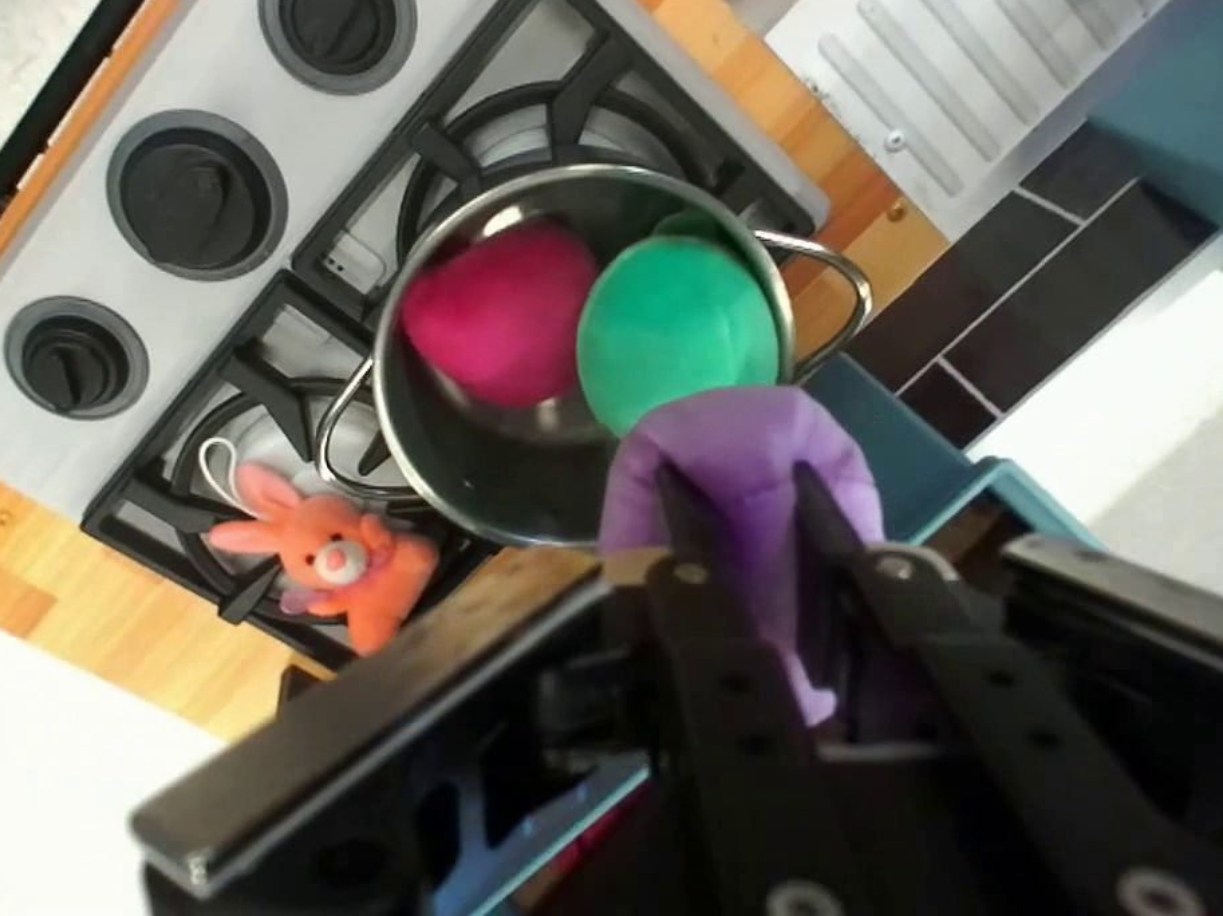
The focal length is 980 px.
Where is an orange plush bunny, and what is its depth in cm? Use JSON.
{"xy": [359, 569], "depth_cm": 35.9}
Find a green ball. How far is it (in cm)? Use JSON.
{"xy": [675, 331], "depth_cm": 26.6}
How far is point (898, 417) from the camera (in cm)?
29.1
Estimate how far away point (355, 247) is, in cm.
34.0
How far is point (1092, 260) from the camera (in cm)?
32.2
